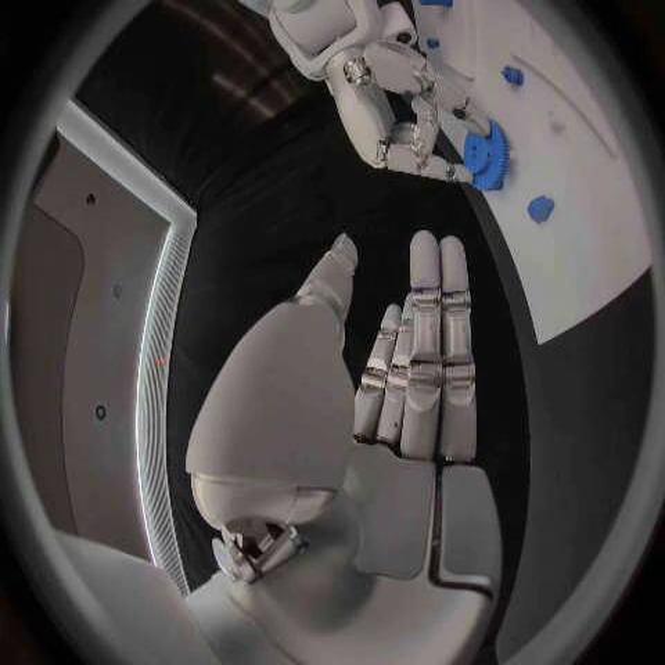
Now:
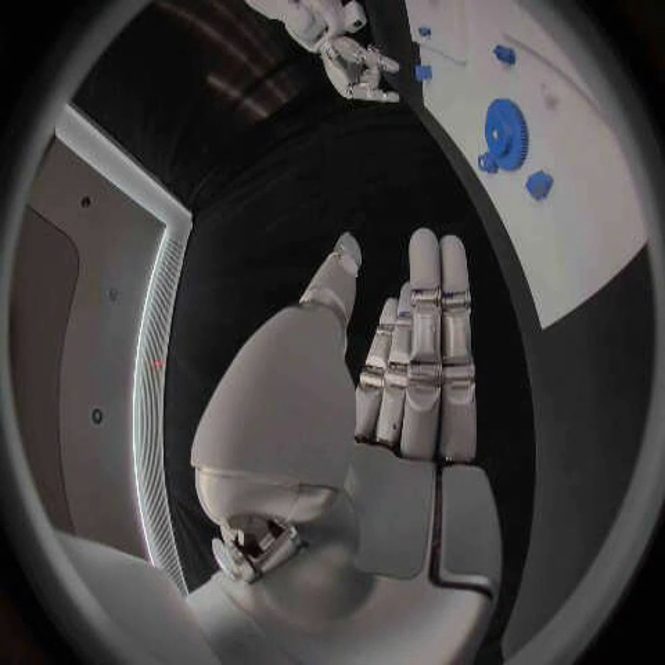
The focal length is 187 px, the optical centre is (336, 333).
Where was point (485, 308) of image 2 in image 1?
[485, 319]
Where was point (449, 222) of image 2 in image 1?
[452, 228]
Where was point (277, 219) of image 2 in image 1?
[282, 220]
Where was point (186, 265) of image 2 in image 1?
[190, 264]
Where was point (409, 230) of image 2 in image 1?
[410, 233]
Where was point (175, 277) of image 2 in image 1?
[179, 276]
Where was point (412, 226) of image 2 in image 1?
[413, 229]
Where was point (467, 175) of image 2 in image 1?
[470, 187]
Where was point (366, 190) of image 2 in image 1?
[370, 194]
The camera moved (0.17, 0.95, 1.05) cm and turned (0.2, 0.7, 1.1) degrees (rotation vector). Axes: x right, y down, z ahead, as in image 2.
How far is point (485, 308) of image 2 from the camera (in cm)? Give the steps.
Match in image 1: (485, 319)
Lens distortion: too large to triangulate
Depth: about 43.2 cm
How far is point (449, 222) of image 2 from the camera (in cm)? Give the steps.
Match in image 1: (452, 228)
Lens distortion: too large to triangulate
Depth: about 54.1 cm
